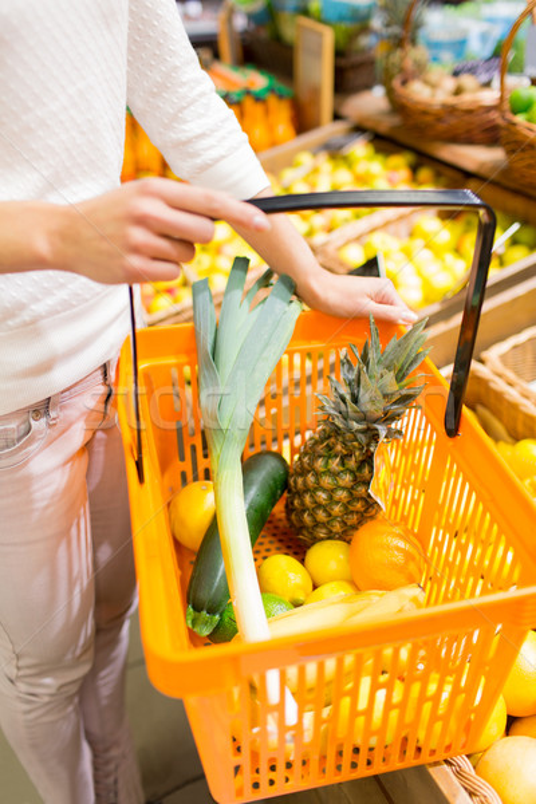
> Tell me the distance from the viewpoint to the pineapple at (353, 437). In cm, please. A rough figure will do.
The pineapple at (353, 437) lies at roughly 104 cm from the camera.
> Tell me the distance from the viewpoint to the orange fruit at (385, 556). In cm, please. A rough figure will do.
The orange fruit at (385, 556) lies at roughly 99 cm from the camera.
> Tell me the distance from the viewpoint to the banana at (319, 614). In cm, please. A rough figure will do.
The banana at (319, 614) lies at roughly 91 cm from the camera.
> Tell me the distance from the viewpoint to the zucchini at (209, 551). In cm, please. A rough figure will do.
The zucchini at (209, 551) lies at roughly 101 cm from the camera.
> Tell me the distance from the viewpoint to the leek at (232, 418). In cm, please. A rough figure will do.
The leek at (232, 418) lies at roughly 97 cm from the camera.
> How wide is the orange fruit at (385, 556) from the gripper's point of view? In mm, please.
The real-world width of the orange fruit at (385, 556) is close to 77 mm.
